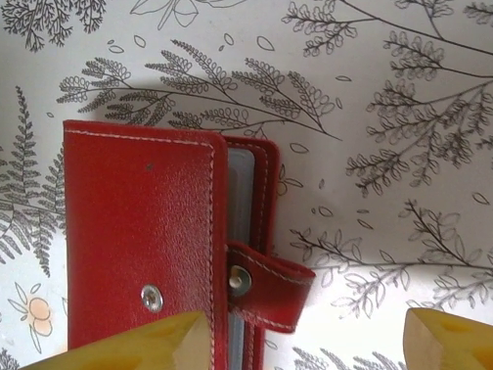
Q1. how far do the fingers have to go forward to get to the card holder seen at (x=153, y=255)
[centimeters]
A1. 2.4 cm.

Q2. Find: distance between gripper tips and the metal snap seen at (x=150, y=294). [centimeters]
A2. 5.3 cm.

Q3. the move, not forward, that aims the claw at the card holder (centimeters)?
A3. 4.5 cm left and 0.4 cm up.

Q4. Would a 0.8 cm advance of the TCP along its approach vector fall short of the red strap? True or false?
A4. True.

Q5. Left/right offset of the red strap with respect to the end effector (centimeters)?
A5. 1.0 cm left.

